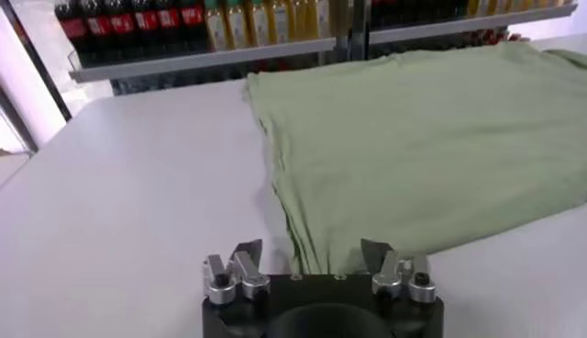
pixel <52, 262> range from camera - 9.7 inches
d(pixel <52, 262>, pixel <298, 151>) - 9.9 inches
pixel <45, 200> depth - 12.3 inches
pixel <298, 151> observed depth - 14.0 inches
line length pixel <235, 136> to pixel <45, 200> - 8.5 inches
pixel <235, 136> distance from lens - 15.6 inches
